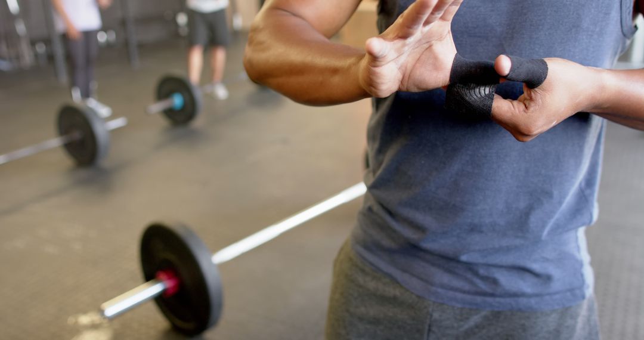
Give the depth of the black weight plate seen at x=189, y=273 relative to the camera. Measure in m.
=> About 3.06 m
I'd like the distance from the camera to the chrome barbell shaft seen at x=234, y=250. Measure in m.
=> About 3.37 m
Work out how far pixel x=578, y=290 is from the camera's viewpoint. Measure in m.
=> About 1.70 m
